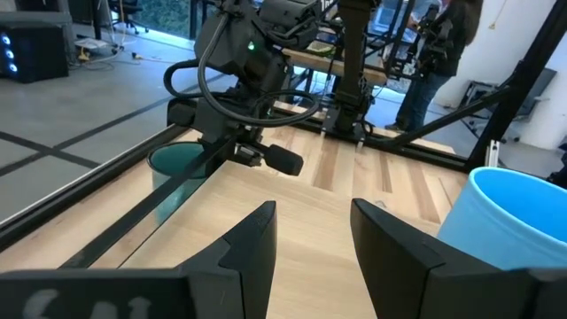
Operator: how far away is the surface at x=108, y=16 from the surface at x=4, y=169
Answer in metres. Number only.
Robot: 3.77
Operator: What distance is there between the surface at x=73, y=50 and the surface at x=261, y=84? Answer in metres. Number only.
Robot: 3.91
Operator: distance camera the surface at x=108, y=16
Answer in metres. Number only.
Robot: 4.43
